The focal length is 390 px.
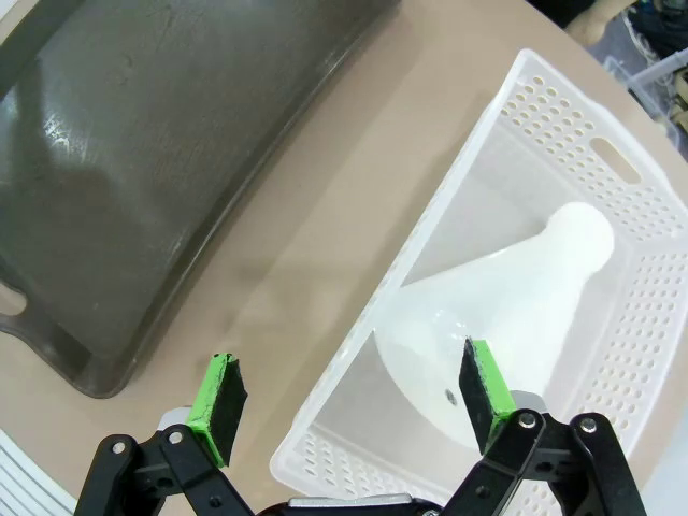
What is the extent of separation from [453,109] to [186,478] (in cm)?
28.8

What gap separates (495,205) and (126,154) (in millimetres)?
269

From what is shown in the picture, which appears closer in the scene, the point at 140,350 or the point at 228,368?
the point at 228,368

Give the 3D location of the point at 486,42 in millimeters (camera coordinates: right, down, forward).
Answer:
(124, -198, 287)

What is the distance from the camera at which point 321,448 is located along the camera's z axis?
21.7 centimetres

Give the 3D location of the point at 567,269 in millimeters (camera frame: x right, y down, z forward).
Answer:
(137, 1, 214)

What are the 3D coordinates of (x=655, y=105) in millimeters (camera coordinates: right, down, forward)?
(1335, -696, 1179)

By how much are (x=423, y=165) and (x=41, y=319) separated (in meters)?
0.30

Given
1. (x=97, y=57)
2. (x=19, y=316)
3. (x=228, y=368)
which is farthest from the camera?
(x=97, y=57)

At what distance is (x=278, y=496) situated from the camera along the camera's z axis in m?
0.23

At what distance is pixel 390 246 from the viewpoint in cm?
25.8

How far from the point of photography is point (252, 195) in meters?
0.25

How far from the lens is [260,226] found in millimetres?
246

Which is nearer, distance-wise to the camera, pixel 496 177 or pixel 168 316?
pixel 168 316

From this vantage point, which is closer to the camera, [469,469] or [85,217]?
[85,217]

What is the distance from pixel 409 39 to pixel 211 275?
0.779ft

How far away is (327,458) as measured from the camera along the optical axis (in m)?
0.21

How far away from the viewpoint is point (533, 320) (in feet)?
0.65

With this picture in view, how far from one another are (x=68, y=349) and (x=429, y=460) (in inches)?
10.43

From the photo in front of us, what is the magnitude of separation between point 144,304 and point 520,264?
0.23 meters

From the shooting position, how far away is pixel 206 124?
0.800 feet

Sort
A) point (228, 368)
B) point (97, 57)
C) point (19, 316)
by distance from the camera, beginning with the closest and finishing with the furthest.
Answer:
point (228, 368)
point (19, 316)
point (97, 57)

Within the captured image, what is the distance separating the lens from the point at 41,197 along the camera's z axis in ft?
0.73
